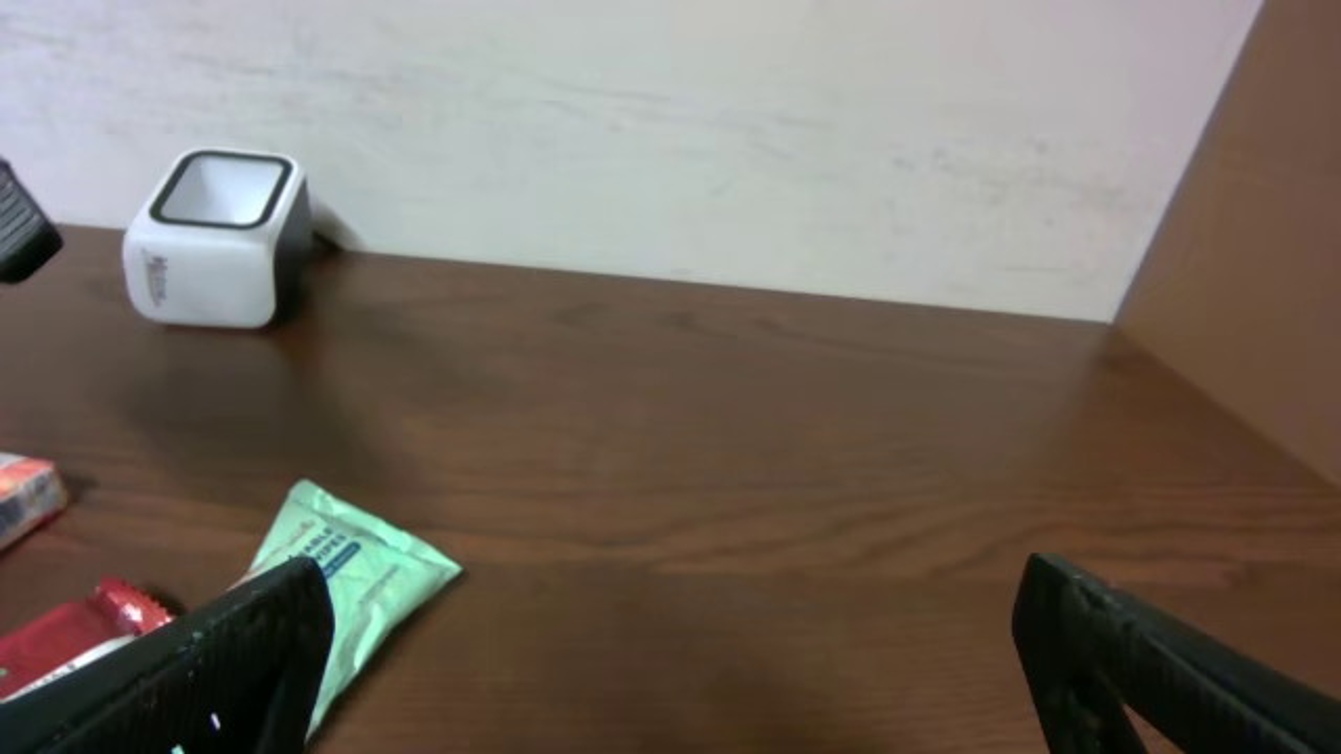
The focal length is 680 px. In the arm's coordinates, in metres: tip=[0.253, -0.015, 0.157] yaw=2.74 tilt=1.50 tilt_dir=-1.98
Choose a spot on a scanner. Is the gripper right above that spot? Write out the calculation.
Scanner: pixel (214, 237)
Spot straight below the gripper: below the image
Gap right in the image ≈ -0.277 m
Gap up in the image ≈ 0.345 m
Image right, in the arm's axes = (cos(yaw), sin(yaw)) = (cos(2.74), sin(2.74)) = (-0.920, 0.391)
Image up, in the arm's axes = (-sin(yaw), cos(yaw)) = (-0.391, -0.920)
Move = gap right * image right + gap up * image up = -0.277 * (-0.920, 0.391) + 0.345 * (-0.391, -0.920) = (0.120, -0.426) m
Target = tip + move = (0.253, -0.015) + (0.120, -0.426) = (0.373, -0.441) m
Distance to move = sqrt(0.120^2 + (-0.426)^2) = 0.443 m
Lined up (within 0.02 m)? 0.443 >= 0.02, so no
